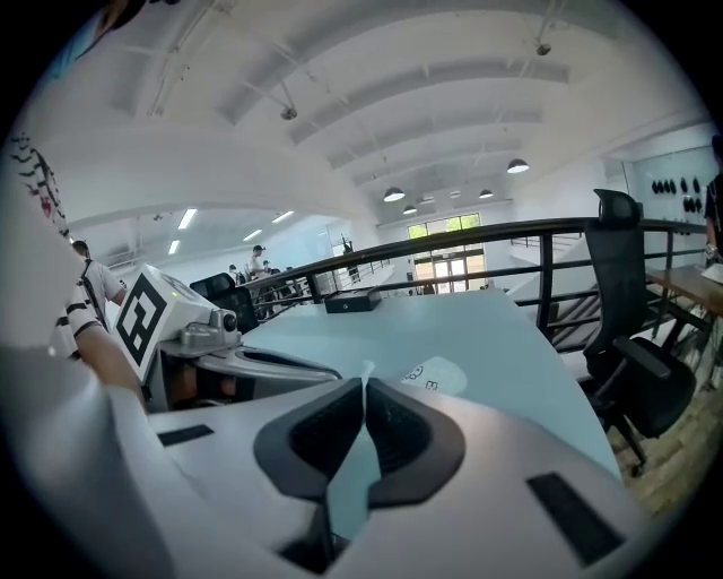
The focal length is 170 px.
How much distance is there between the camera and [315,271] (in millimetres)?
1129

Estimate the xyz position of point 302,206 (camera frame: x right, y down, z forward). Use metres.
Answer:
(-1.422, -2.018, 3.601)

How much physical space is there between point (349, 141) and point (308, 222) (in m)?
2.87

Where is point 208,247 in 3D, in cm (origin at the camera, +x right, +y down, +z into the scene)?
(-471.6, -140.5, 406.0)

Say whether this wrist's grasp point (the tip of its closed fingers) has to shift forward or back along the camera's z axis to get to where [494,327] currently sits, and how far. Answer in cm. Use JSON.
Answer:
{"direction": "forward", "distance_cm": 30.2}

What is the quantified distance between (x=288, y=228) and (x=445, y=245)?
6006 millimetres

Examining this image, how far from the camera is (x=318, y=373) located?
0.396ft

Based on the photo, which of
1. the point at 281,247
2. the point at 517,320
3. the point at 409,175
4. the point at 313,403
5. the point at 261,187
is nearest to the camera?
the point at 313,403

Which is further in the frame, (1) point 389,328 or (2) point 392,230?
(2) point 392,230

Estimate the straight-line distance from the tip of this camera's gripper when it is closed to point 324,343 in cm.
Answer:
49.3

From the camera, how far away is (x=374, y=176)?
4782mm

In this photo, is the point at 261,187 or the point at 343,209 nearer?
the point at 261,187

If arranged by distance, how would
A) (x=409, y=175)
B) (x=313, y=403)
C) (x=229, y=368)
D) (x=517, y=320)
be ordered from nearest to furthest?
(x=313, y=403)
(x=229, y=368)
(x=517, y=320)
(x=409, y=175)

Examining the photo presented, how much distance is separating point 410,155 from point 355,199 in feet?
7.46

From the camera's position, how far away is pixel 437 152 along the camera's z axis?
380.9cm

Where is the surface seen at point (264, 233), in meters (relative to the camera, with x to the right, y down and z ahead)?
(-3.546, -2.150, 5.483)

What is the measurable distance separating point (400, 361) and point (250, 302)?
1346 mm

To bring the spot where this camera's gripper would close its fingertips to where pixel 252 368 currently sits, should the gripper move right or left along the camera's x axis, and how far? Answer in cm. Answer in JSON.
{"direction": "left", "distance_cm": 6.9}

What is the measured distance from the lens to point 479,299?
1.969ft

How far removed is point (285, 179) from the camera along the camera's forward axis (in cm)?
306.8

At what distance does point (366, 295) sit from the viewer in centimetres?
76.1

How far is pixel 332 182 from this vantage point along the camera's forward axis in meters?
4.38

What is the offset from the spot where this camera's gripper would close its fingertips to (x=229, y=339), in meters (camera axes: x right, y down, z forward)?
(-0.126, -0.007, 0.035)

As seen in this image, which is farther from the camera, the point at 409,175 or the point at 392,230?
the point at 392,230

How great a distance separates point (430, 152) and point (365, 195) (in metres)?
2.71

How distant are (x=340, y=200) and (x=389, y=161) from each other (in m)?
1.85

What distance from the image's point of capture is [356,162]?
4.08 metres
